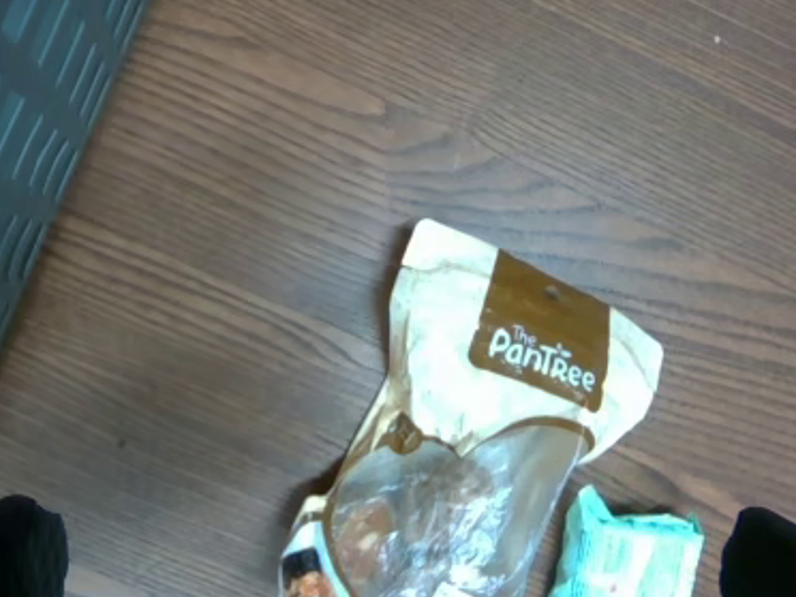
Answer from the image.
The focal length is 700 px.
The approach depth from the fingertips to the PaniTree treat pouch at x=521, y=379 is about 21 centimetres.
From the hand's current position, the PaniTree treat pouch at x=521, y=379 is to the right.
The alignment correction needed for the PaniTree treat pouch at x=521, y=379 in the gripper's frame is 6 centimetres right and 11 centimetres down.
